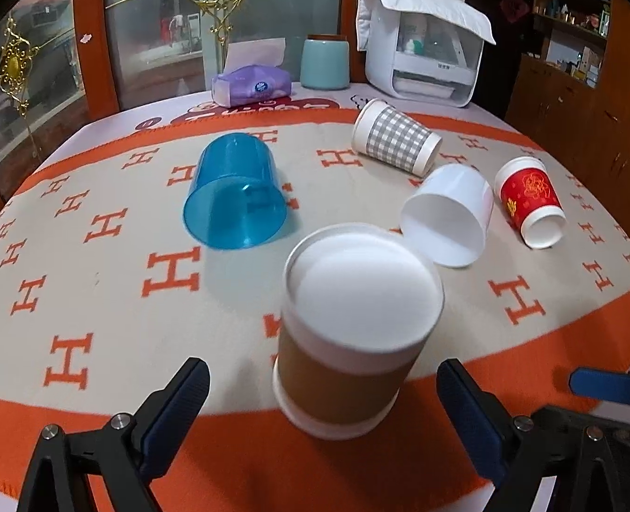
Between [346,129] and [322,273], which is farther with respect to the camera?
[346,129]

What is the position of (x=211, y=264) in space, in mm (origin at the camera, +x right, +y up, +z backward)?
(-76, -6, -203)

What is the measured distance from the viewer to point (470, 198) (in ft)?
0.607

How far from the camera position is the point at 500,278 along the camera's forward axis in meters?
0.205

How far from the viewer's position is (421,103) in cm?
56.7

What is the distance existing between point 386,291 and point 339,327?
20 millimetres

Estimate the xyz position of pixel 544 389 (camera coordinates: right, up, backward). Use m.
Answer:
(0.159, -0.088, -0.135)

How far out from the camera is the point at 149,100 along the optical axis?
23.89 inches

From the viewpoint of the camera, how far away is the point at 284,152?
0.331 metres

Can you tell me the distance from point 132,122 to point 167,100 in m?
0.149

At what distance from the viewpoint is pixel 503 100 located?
1682 millimetres

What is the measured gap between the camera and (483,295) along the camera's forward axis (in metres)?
0.192

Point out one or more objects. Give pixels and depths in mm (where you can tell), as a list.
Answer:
- blue plastic cup (237, 199)
- tissue pack (253, 86): 467 mm
- grey checked cup (396, 136): 277 mm
- brown-sleeved white paper cup (349, 363): 79 mm
- red paper cup (532, 204): 215 mm

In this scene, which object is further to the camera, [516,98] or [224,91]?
[516,98]

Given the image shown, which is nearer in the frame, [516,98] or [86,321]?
[86,321]

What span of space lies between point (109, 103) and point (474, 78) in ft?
3.065

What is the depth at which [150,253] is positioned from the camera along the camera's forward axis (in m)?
0.209

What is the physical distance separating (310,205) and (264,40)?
15.87 inches
